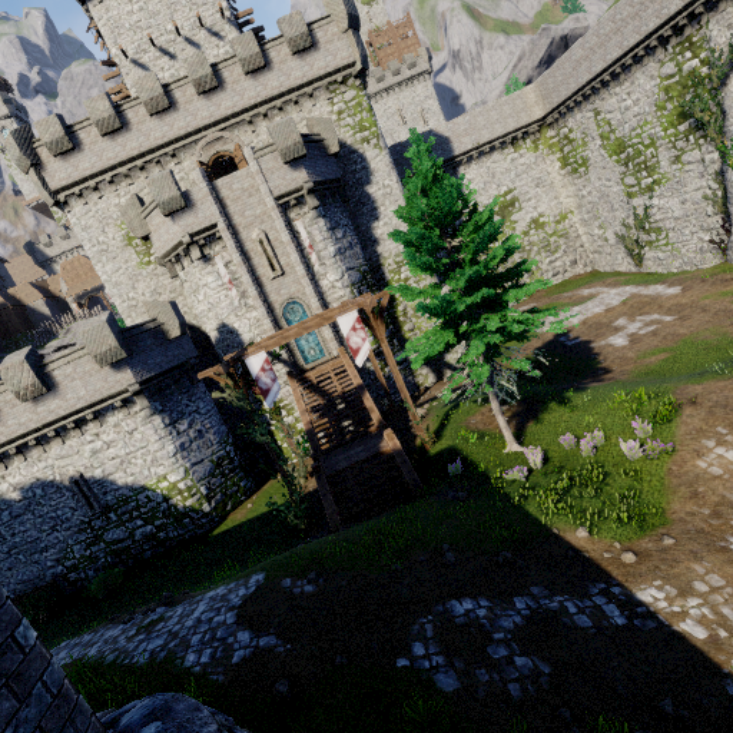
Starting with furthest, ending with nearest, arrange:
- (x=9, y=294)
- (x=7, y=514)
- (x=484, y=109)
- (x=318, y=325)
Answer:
(x=9, y=294) → (x=484, y=109) → (x=7, y=514) → (x=318, y=325)

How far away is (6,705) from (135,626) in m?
9.97

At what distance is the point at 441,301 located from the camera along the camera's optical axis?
14.6 m

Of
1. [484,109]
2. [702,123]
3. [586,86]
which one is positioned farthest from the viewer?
[484,109]

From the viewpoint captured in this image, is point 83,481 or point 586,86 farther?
point 586,86

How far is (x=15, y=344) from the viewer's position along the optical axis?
5961cm

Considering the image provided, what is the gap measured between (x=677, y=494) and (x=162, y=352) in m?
21.8

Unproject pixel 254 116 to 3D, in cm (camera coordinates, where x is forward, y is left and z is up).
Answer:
(2835, 682, 1497)

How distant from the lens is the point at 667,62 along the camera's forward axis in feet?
90.1

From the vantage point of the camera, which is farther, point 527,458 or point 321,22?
point 321,22

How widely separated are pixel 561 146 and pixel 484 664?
40652mm

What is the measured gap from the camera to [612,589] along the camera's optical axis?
31.3ft

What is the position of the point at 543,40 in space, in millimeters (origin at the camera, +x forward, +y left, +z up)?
(70042, -25463, 46868)

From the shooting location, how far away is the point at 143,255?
2833 cm

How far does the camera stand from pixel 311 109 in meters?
28.8

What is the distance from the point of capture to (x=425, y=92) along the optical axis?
71.4m

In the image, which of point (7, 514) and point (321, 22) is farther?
point (321, 22)

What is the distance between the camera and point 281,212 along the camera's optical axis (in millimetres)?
25538

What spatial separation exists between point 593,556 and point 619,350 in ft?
50.5

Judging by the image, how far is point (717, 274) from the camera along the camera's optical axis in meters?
26.4

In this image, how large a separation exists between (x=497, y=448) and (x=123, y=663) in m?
13.1

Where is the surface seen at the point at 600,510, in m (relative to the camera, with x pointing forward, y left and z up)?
(12.03, -6.13, -3.81)

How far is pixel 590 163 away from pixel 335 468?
3263 centimetres
